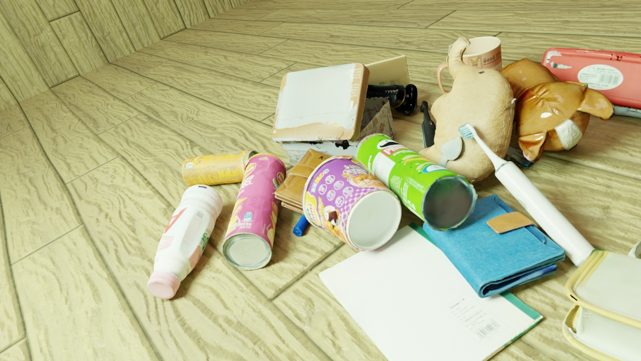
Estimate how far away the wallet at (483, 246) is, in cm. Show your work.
Opposite edges: (423, 224), (565, 257)
Actual span across the view ~ 16.8 cm
Span in pixels = sqrt((565 - 423)**2 + (257 - 224)**2) = 146 px
Focal length ~ 460 px
Depth = focal length * actual span / span in pixels = 460 * 16.8 / 146 = 52.9 cm
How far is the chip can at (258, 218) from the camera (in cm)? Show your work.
Opposite edges: (266, 154), (243, 269)
Actual span across the view ~ 18.1 cm
Span in pixels = sqrt((266 - 243)**2 + (269 - 154)**2) = 117 px
Depth = focal length * actual span / span in pixels = 460 * 18.1 / 117 = 71.2 cm
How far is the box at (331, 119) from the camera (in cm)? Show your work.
Opposite edges: (276, 103), (407, 83)
Actual span across the view ~ 23.1 cm
Span in pixels = sqrt((407 - 276)**2 + (103 - 83)**2) = 133 px
Depth = focal length * actual span / span in pixels = 460 * 23.1 / 133 = 79.9 cm
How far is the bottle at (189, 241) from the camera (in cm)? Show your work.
Opposite edges: (211, 187), (156, 297)
Actual span across the view ~ 18.7 cm
Span in pixels = sqrt((211 - 156)**2 + (297 - 187)**2) = 123 px
Depth = focal length * actual span / span in pixels = 460 * 18.7 / 123 = 69.9 cm
